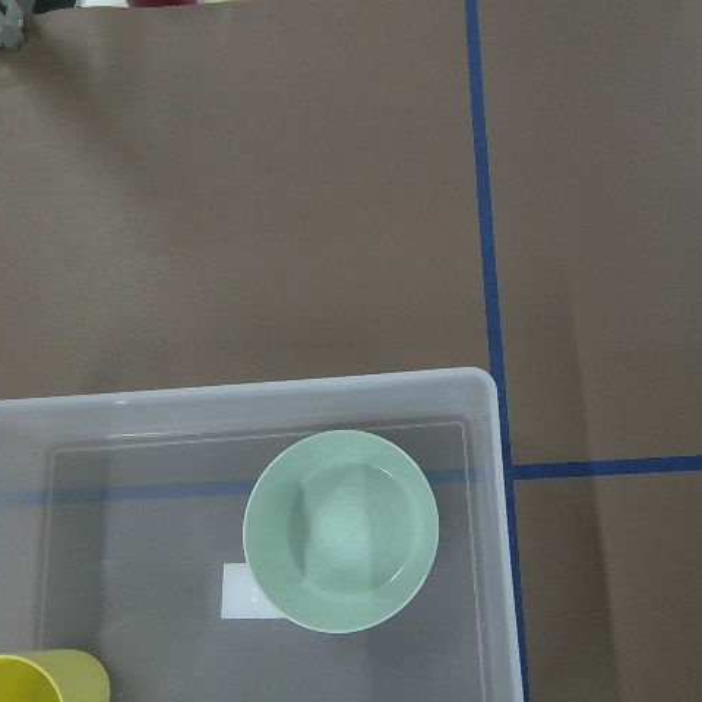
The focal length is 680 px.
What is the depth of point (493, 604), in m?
0.415
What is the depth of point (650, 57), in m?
0.534
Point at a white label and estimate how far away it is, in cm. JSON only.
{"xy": [253, 591], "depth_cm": 44.8}
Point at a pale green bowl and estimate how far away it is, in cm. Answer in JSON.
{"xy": [341, 530], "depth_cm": 45.4}
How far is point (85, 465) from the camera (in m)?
0.469
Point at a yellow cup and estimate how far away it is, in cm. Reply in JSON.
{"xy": [27, 682], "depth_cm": 40.8}
